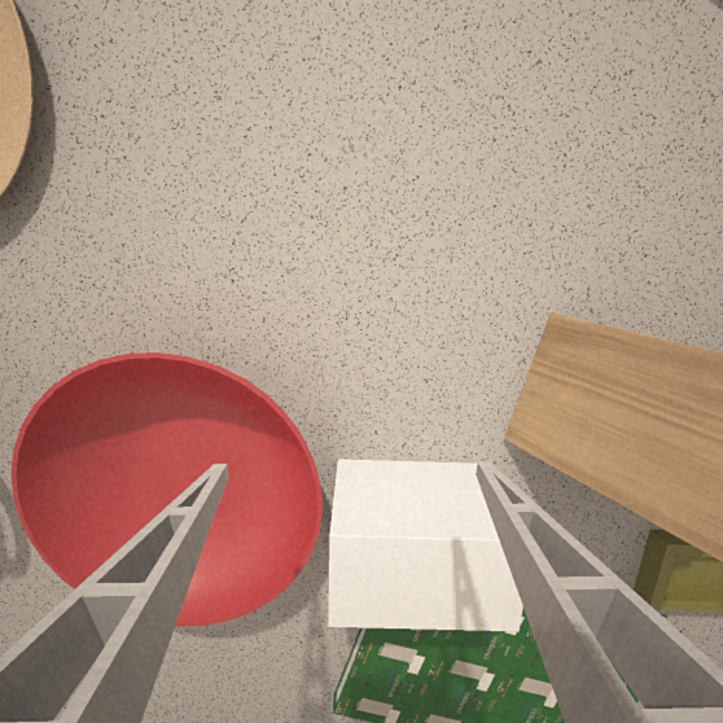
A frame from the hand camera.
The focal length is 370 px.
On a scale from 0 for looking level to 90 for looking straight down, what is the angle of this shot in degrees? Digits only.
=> 77
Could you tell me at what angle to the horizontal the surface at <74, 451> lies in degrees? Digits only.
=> 46
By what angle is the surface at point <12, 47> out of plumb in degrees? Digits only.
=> 72
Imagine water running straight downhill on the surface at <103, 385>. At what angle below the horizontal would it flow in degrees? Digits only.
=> 52
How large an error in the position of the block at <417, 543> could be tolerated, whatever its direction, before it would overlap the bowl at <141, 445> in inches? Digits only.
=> 0.3
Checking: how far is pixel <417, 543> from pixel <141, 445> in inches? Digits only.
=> 7.8
